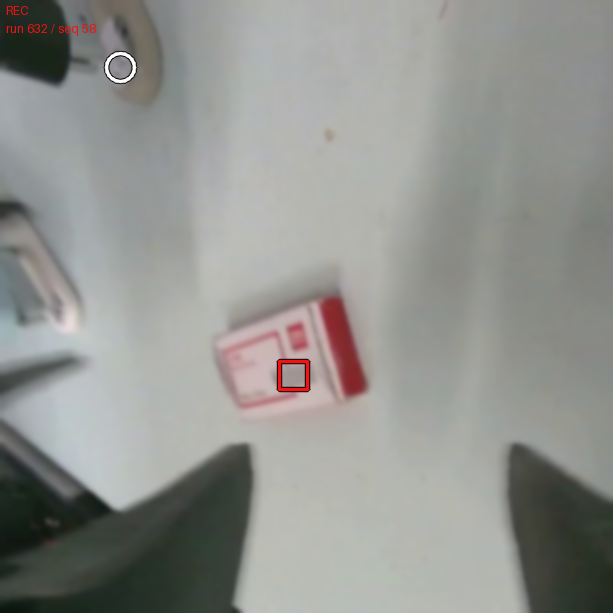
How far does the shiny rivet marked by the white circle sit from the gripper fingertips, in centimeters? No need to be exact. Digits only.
23
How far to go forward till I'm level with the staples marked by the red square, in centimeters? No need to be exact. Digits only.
8
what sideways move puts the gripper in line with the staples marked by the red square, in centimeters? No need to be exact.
left: 3
